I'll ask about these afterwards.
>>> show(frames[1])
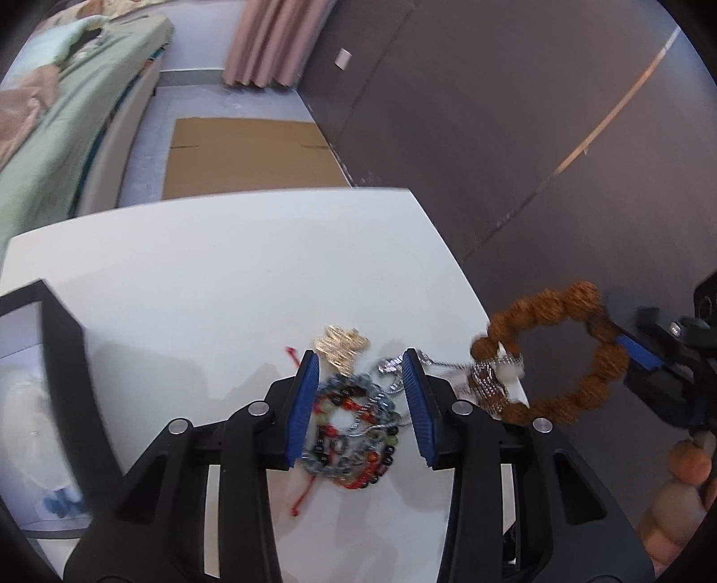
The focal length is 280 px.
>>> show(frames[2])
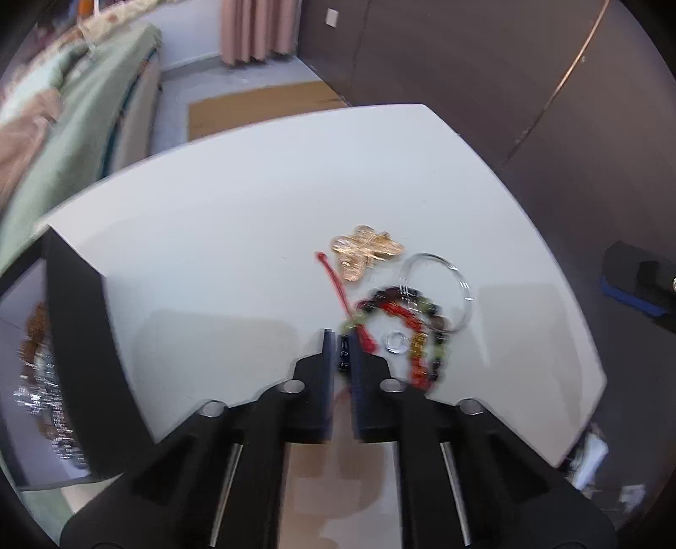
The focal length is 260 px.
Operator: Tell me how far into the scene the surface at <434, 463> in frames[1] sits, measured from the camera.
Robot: 6.6 centimeters
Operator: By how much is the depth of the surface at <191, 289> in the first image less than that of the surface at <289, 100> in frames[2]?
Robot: 79.0 centimeters
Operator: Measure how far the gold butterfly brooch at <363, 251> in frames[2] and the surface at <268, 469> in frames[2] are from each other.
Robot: 12.9 centimeters
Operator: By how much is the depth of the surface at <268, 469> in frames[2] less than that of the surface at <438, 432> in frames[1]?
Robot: 2.8 centimeters
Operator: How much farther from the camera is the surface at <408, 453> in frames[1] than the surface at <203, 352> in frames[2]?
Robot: 4.8 centimeters
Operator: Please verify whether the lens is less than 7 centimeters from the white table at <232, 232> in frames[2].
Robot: No
